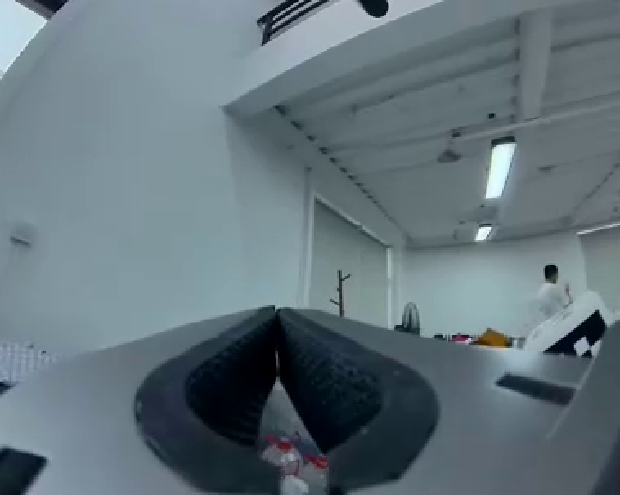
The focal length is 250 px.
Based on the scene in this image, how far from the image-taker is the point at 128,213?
111.9cm

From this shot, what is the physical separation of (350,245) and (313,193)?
1.427m

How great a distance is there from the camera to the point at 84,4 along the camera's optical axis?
0.623 meters

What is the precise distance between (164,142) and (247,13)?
2072 millimetres

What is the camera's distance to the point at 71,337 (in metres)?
0.874

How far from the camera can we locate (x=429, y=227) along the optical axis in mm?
5446

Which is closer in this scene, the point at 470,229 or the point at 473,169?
the point at 473,169

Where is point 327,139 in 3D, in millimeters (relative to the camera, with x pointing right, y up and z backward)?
(225, 1189, -2573)

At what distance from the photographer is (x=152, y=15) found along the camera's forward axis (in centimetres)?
103.1

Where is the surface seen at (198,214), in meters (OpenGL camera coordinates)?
(-0.734, 0.196, -1.524)

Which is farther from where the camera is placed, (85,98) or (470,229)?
(470,229)

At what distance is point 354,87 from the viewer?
1.779 metres

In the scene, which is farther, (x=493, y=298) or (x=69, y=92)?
(x=493, y=298)

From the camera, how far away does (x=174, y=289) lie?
1376 mm

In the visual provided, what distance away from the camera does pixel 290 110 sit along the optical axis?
212.0cm

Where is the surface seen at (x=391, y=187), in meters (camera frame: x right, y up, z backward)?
(1.258, 0.876, -3.629)

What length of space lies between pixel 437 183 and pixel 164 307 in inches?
143.65

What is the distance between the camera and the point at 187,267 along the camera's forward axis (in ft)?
4.774

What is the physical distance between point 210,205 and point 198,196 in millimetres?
110

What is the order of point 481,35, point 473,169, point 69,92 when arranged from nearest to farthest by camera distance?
point 69,92 → point 481,35 → point 473,169

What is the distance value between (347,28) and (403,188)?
9.363ft

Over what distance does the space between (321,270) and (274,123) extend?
1.823m

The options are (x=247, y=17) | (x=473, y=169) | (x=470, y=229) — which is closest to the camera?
(x=247, y=17)
